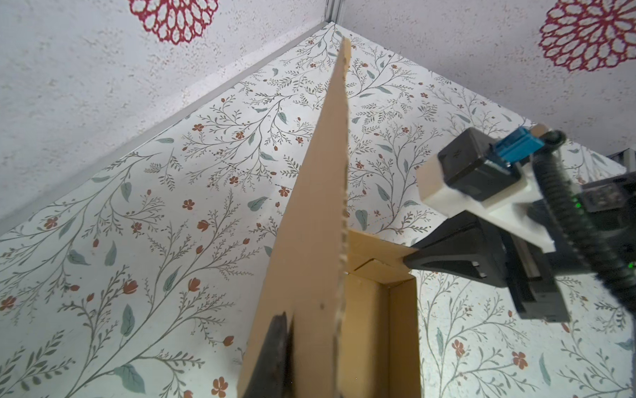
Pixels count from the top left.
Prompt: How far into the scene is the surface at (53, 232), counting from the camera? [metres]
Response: The surface at (53, 232) sits about 0.27 m away.

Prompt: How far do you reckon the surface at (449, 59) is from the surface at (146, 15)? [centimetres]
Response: That's roughly 65 cm.

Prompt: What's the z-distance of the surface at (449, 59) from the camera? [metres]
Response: That's 0.62 m.

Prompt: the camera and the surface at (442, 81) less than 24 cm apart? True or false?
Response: False

